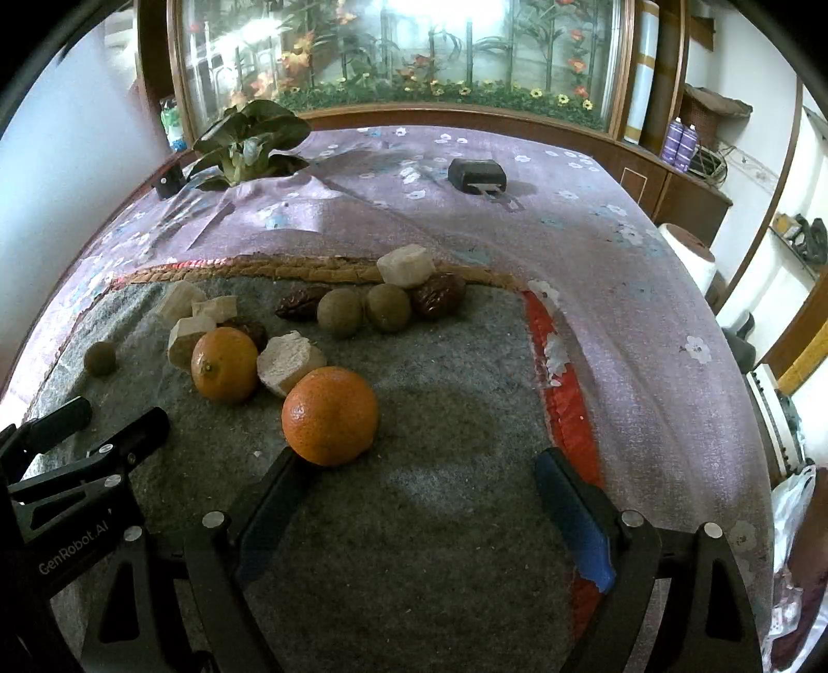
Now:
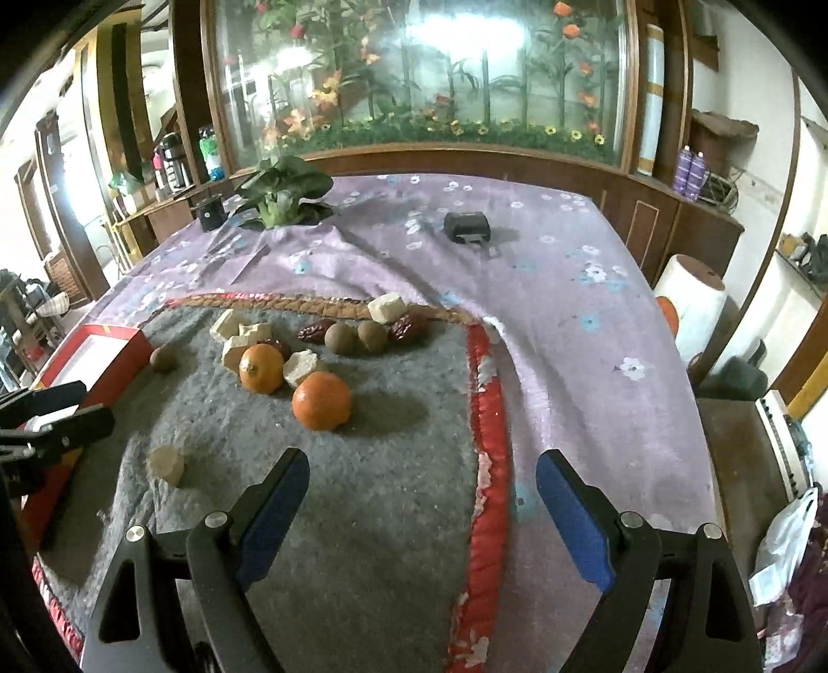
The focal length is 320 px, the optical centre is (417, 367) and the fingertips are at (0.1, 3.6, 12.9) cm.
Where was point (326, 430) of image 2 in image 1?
[340, 463]
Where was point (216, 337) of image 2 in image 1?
[162, 321]
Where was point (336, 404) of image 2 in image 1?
[357, 421]
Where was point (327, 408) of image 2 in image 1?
[344, 429]
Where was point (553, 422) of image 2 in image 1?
[643, 422]
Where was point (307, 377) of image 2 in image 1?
[302, 379]
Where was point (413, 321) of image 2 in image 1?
[449, 285]
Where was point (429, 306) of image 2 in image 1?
[459, 264]
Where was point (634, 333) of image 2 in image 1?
[688, 307]
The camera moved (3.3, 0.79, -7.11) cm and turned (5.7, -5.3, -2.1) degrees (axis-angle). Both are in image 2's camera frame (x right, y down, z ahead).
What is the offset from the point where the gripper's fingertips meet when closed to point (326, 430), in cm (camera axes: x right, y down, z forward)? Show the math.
Same point in image 1: (340, 463)
Lens distortion: small
Corrected for the turn = (340, 463) rotated by (-5.7, 5.3, 2.1) degrees = (365, 494)
Disparity in y = 494 - 430 = 64 px
Pixels from centre = 494 - 367 = 127 px
Depth = (focal length * move down - pixels from centre * move ahead) / disparity = (320 * 0.79 - 127 * (-7.11)) / 64 = (252.8 - (-902.97)) / 64 = 1155.77 / 64 = 18.1 cm
Right of the camera ~ -5.4 cm
Down from the camera ~ 3.7 cm
Offset = (right, down, depth) - fingertips = (-5.4, 3.7, 18.1) - (0.1, 3.6, 12.9) = (-5.5, 0.1, 5.2) cm
Between the fingers? no
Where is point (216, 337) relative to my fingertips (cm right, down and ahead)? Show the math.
Same point in image 1: (162, 321)
Lens distortion: too large to triangulate
Depth by eye ~ 23.0 cm
Right of the camera ~ -16.9 cm
Down from the camera ~ -2.6 cm
Offset = (right, down, depth) - fingertips = (-16.9, -2.6, 23.0) - (0.1, 3.6, 12.9) = (-17.0, -6.2, 10.1) cm
Between the fingers? no
